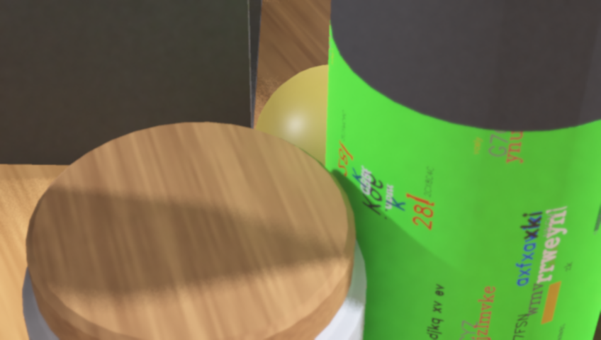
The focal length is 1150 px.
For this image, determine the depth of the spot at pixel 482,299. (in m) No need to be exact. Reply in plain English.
The camera is separated from the spot at pixel 482,299 by 0.31 m.

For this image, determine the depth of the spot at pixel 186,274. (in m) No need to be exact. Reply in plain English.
The camera is separated from the spot at pixel 186,274 by 0.27 m.

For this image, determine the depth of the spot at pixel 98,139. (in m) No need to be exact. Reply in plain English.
The camera is separated from the spot at pixel 98,139 by 0.48 m.

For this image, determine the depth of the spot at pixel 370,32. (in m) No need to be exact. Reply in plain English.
The camera is separated from the spot at pixel 370,32 by 0.27 m.

